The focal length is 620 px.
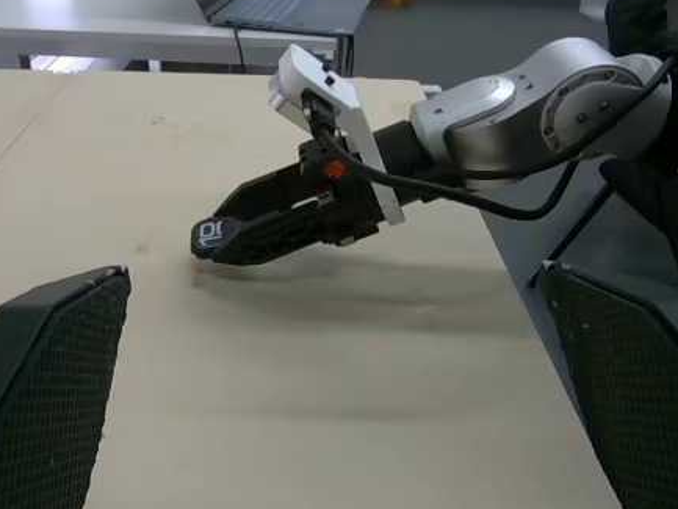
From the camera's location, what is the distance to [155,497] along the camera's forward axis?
260mm

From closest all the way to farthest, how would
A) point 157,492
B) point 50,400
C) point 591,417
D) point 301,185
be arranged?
point 50,400 < point 591,417 < point 157,492 < point 301,185

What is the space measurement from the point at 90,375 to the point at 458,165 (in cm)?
29.0

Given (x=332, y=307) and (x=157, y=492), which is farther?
(x=332, y=307)

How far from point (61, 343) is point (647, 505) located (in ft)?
0.249

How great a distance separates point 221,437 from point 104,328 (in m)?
0.213

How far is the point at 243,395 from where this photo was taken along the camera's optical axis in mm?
311

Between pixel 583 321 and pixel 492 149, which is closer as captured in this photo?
pixel 583 321

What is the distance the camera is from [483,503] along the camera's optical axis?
0.891 feet

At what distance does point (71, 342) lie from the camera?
0.077 m

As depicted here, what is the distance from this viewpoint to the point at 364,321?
0.362 metres

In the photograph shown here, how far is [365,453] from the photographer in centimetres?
28.8

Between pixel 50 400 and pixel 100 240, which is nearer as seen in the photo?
pixel 50 400

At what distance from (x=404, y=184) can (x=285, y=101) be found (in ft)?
0.248

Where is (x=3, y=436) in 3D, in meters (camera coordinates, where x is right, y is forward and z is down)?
(-0.034, 0.061, 0.019)

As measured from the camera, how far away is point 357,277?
39.3 centimetres

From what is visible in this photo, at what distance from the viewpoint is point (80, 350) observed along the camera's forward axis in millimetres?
80

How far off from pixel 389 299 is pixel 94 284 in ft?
0.975

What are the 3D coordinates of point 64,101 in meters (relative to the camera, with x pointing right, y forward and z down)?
(-0.285, 0.608, -0.159)

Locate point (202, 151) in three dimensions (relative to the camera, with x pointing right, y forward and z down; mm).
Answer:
(-122, 536, -92)

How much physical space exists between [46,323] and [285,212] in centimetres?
29.2

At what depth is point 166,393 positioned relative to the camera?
309 millimetres

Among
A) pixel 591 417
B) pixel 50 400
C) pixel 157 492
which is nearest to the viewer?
pixel 50 400
